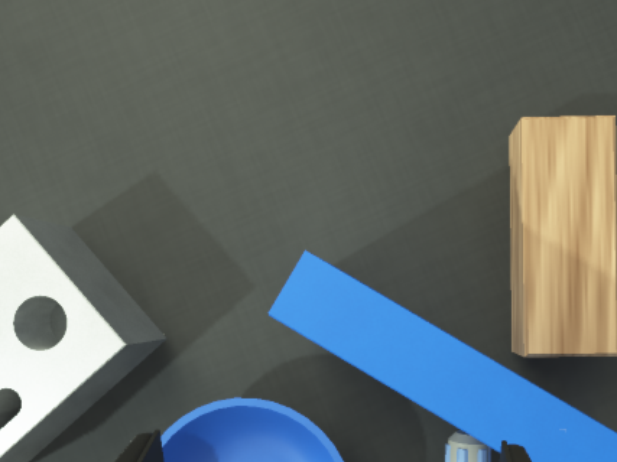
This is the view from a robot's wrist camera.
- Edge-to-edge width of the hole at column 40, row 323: 0.020m
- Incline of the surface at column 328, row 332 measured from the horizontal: 0°
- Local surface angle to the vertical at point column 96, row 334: 90°
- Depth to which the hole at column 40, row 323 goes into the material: 0.024m
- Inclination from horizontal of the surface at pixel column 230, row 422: 53°
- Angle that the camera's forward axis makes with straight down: 10°
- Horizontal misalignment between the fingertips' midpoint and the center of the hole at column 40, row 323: 0.119m
